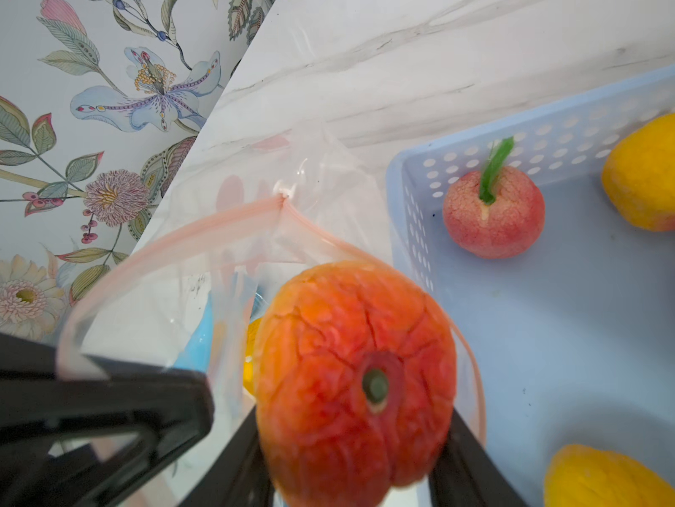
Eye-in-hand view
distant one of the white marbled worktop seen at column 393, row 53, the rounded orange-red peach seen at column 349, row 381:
white marbled worktop
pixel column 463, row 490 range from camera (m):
0.064
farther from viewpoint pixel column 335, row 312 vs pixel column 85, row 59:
pixel column 85, row 59
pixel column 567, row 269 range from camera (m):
0.200
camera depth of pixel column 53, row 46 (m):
0.374
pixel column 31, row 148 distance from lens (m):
0.395
